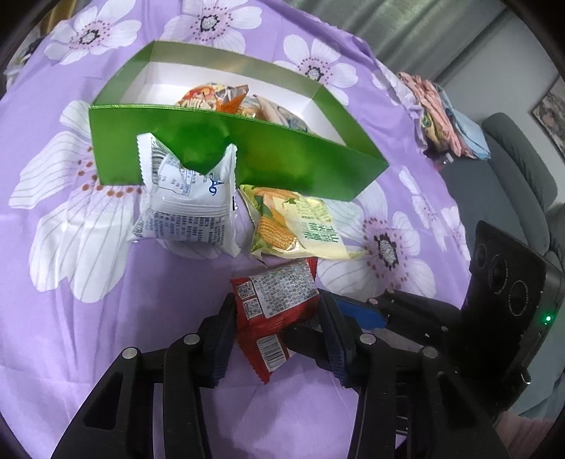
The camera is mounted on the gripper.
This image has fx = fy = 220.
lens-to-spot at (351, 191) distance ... 23.5 cm.
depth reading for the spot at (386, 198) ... 32.1 cm.
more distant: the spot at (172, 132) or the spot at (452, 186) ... The spot at (452, 186).
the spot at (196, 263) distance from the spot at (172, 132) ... 8.6 cm.
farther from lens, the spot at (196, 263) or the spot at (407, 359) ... The spot at (196, 263).
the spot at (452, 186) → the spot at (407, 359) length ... 84.1 cm.
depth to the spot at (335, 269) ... 18.6 cm.
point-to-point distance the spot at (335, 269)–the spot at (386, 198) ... 20.7 cm.
